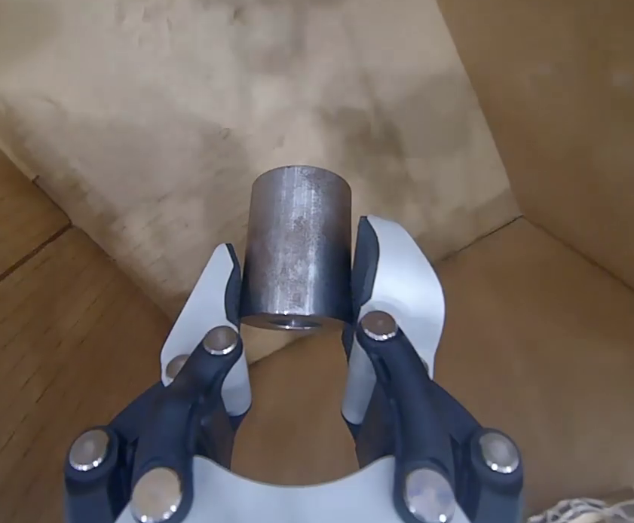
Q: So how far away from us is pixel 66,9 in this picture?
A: about 14.9 centimetres
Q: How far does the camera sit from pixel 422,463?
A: about 6.8 centimetres
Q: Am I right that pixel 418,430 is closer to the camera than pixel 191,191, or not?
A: yes
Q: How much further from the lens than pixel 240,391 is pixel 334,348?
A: about 14.0 centimetres
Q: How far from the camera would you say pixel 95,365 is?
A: about 17.5 centimetres
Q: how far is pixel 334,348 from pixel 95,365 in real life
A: about 13.0 centimetres
